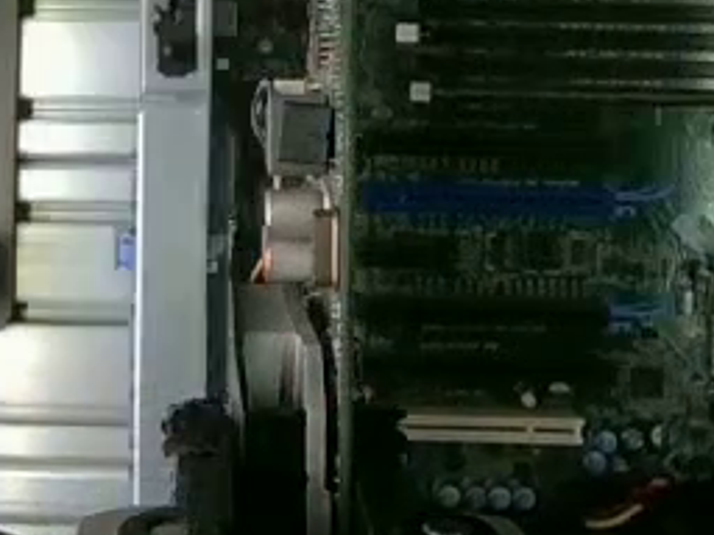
Camera-to-spot at <188, 40> range?
A. 16 centimeters
B. 11 centimeters
C. 7 centimeters
D. 25 centimeters
D

What's the camera's distance to the spot at <51, 422>?
A. 83 centimeters
B. 22 centimeters
C. 43 centimeters
C

Depth comparison between the spot at <428, 447> and the spot at <174, 1>: which is farther?
A. the spot at <174, 1>
B. the spot at <428, 447>
B

How far apart are the spot at <428, 447> and the spot at <174, 1> in real space, point to point?
A. 11 centimeters
B. 23 centimeters
C. 6 centimeters
D. 3 centimeters
B

Find the depth of the spot at <430, 371>.
A. 78 centimeters
B. 42 centimeters
C. 23 centimeters
B

Depth of the spot at <43, 299> from the viewer?
A. 86 centimeters
B. 20 centimeters
C. 42 centimeters
D. 176 centimeters
C

Where along the depth axis is the spot at <112, 121>, counting from the camera?
A. 25 centimeters
B. 41 centimeters
C. 107 centimeters
D. 66 centimeters
B

